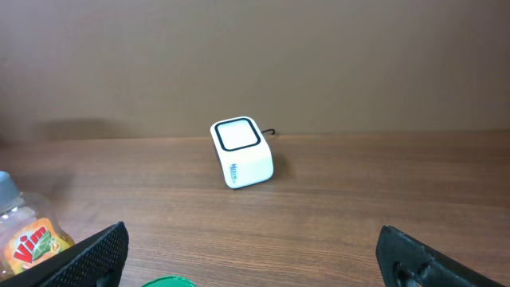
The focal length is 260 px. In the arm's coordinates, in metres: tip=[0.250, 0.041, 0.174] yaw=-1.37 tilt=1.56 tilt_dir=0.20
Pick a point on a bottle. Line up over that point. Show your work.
Bottle: pixel (20, 239)
Where the gripper would land: below the image
Error right in the image ≈ -0.233 m
Error up in the image ≈ 0.111 m
Image right, in the arm's axes = (cos(yaw), sin(yaw)) = (cos(-1.37), sin(-1.37)) = (0.199, -0.980)
Image up, in the arm's axes = (-sin(yaw), cos(yaw)) = (0.980, 0.199)
Move = error right × image right + error up × image up = -0.233 × (0.199, -0.980) + 0.111 × (0.980, 0.199) = (0.062, 0.250) m
Goal = tip + move = (0.250, 0.041) + (0.062, 0.250) = (0.312, 0.291) m
Length of the move = √(0.062² + 0.250²) = 0.258 m
Already lined up (within 0.02 m)? 0.258 ≥ 0.02, so no
